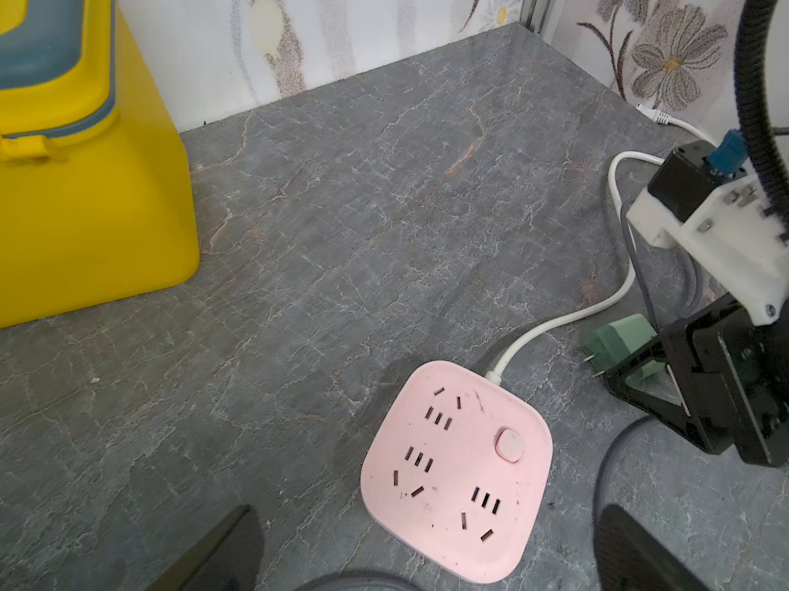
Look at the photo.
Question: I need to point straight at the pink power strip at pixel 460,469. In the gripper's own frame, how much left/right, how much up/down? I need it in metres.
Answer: right by 0.020, then down by 0.084

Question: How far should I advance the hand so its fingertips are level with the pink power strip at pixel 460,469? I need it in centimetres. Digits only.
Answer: 9.1

